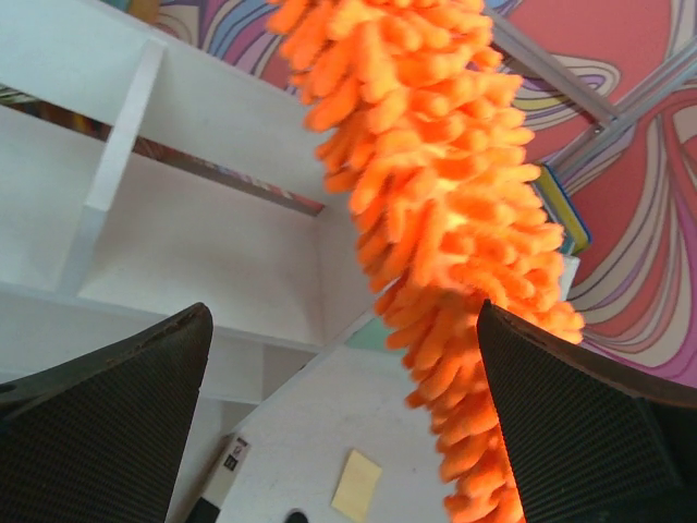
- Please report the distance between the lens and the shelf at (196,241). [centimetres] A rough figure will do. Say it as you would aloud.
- Thirty-four centimetres.
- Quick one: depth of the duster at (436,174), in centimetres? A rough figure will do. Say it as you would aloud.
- Fourteen centimetres.
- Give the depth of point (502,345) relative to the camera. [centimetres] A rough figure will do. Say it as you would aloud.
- Thirteen centimetres.
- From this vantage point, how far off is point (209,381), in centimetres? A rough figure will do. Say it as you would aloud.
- Forty-two centimetres.
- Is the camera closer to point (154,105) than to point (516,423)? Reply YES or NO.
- NO.
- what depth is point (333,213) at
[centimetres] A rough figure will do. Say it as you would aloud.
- Forty-one centimetres.
